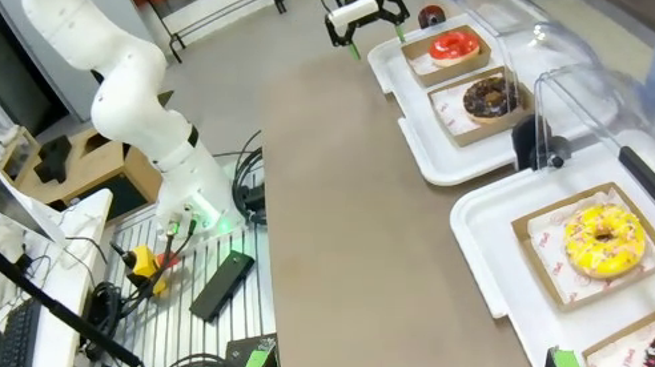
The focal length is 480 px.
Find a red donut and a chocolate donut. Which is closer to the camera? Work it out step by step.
Red donut: pixel (451, 48), depth ~ 84.5 cm
Chocolate donut: pixel (489, 99), depth ~ 73.0 cm
Compare the depths: 73.0 < 84.5
Answer: chocolate donut
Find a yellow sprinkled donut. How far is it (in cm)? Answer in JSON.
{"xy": [605, 237], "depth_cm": 50.6}
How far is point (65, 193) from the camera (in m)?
2.263
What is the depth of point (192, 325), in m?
0.848
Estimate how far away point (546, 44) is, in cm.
57.5
